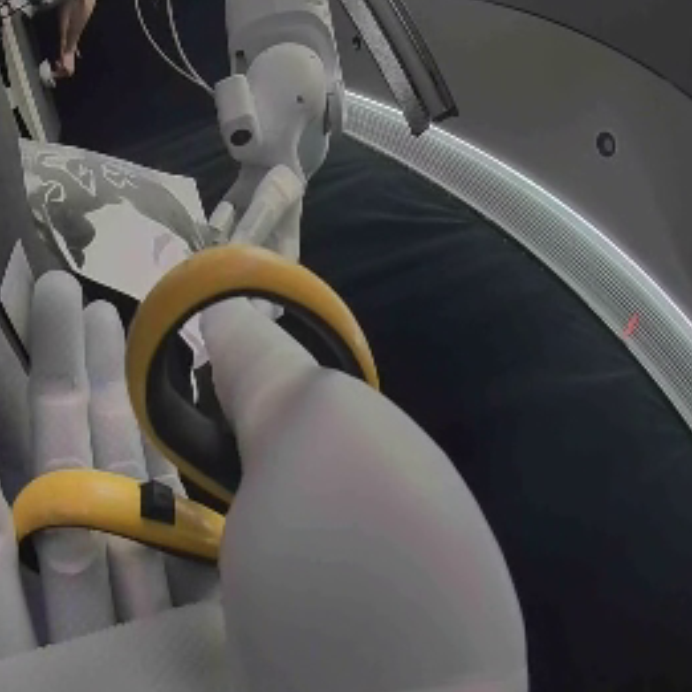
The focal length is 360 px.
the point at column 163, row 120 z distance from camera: 2.12 m
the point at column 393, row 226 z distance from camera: 1.64 m
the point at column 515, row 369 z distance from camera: 1.17 m
